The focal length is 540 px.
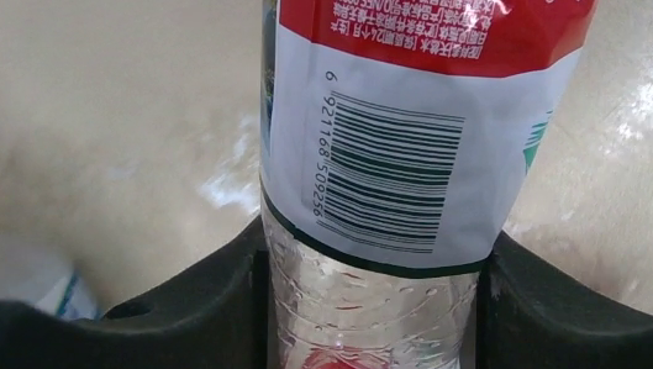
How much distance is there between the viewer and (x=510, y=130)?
0.251ft

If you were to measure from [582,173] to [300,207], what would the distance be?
133 mm

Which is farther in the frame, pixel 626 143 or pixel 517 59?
pixel 626 143

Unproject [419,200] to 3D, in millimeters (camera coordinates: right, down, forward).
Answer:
(14, 2, 81)

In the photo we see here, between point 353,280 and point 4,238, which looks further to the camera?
point 4,238

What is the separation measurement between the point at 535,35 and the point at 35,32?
0.19 metres

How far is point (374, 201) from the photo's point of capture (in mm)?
82

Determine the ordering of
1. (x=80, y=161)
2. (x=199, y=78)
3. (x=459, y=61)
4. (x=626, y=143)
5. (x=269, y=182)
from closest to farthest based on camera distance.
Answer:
(x=459, y=61)
(x=269, y=182)
(x=626, y=143)
(x=199, y=78)
(x=80, y=161)

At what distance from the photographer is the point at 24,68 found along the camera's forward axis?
0.21 m

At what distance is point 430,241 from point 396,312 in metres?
0.02

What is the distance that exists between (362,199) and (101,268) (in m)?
0.19

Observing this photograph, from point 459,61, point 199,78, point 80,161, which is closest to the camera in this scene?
point 459,61

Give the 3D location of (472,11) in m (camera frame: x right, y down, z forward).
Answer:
(0.018, -0.022, 0.065)

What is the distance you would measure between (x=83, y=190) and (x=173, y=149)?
0.04 m

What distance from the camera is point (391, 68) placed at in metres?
0.07

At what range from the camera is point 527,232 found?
19.5 cm

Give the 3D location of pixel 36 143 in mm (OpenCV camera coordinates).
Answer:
(-113, -16, 220)

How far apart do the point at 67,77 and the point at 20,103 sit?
24 mm

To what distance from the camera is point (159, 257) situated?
9.13 inches

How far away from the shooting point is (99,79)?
203 millimetres

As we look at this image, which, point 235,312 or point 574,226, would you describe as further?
point 574,226

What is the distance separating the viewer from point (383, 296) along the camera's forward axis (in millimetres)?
96

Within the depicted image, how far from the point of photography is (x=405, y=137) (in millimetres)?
75
